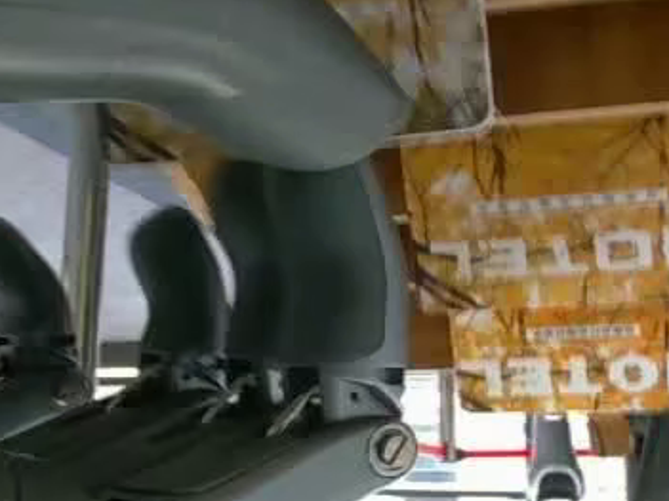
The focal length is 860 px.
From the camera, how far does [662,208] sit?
0.540 ft

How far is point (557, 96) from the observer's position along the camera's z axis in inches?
5.93

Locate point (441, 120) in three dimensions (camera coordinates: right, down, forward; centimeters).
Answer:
(1.7, -2.0, 13.4)

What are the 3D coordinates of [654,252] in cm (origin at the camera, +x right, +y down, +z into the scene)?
(6.2, 0.0, 16.5)

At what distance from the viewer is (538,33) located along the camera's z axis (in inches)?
6.08

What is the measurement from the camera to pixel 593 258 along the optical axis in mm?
167

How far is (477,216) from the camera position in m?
0.171

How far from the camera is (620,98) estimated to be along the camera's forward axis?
5.85 inches

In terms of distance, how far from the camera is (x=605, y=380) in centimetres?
20.6

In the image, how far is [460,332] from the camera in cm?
21.0

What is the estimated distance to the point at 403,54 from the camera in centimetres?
13.6

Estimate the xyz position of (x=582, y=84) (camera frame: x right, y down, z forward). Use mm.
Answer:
(43, -29, 150)
